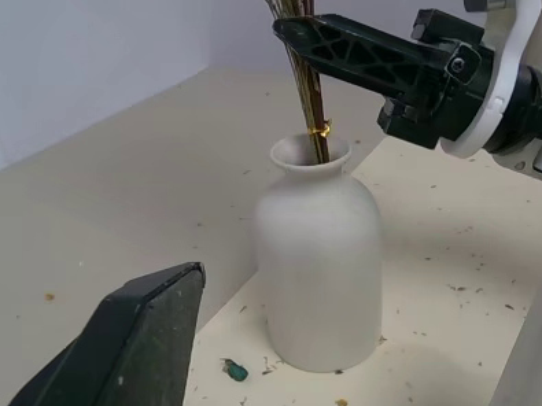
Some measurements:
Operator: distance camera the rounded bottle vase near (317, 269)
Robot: 29.8 centimeters
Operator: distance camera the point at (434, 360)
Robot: 33.4 centimeters
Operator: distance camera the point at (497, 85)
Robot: 25.1 centimeters
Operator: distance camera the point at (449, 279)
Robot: 40.3 centimeters
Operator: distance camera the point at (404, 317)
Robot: 37.3 centimeters
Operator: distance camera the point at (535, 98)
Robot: 26.6 centimeters
